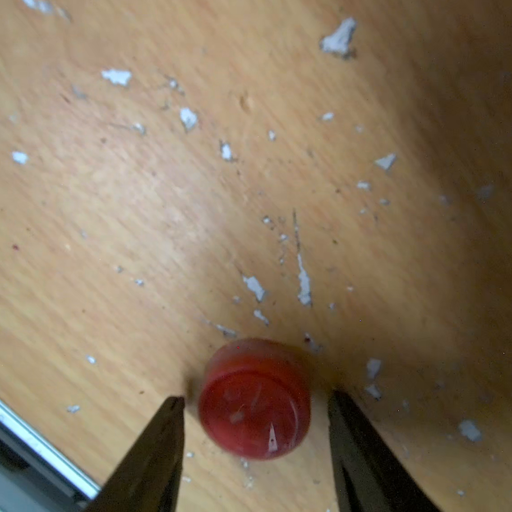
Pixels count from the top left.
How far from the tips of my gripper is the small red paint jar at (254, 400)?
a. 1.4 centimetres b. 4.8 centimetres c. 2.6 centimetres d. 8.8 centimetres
a

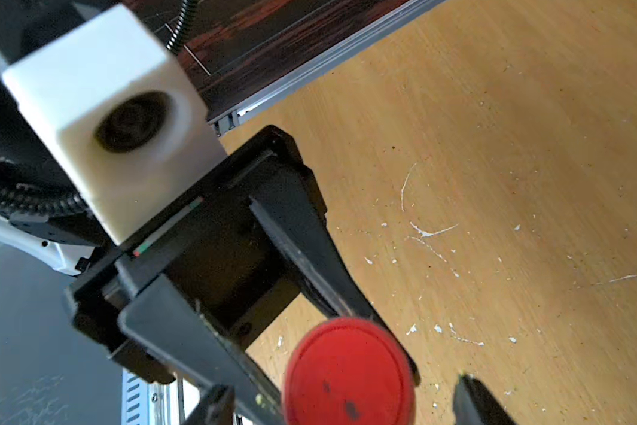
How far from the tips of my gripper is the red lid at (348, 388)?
0.6 centimetres

